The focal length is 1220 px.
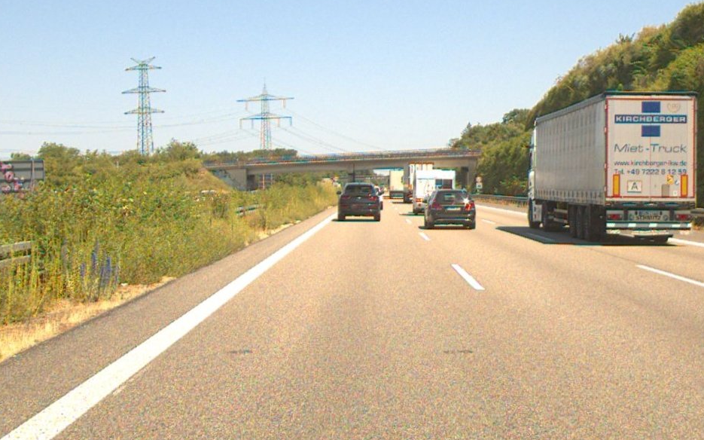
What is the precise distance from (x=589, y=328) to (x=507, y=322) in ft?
3.26

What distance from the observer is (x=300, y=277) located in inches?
825

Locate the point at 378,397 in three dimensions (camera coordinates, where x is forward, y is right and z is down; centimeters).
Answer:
(895, 19, 124)

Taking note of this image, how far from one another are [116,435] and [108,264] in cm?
1032

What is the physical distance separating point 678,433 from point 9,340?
717cm

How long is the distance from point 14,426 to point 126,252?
12071 mm

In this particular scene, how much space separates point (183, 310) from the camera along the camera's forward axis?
15247mm

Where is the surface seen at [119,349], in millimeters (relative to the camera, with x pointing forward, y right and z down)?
(11513, -2173, 1159)

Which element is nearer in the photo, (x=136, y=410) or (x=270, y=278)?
(x=136, y=410)

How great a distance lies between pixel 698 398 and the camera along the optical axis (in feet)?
29.2

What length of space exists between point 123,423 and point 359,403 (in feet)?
5.64

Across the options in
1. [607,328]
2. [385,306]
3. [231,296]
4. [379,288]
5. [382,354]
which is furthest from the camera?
[379,288]

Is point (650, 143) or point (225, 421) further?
point (650, 143)

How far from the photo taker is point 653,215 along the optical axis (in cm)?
3212

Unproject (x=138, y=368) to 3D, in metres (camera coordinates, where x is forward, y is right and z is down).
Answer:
(10.42, -1.81, 1.20)

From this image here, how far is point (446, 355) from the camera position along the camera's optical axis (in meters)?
11.4

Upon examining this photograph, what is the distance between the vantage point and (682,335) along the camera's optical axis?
12.9 metres

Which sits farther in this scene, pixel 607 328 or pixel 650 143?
pixel 650 143

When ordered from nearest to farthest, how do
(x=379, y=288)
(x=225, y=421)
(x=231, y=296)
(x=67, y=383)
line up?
1. (x=225, y=421)
2. (x=67, y=383)
3. (x=231, y=296)
4. (x=379, y=288)

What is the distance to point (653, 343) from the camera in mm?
12218

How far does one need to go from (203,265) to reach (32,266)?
8.04 meters

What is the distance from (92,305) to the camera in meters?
15.9

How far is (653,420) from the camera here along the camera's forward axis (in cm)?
810
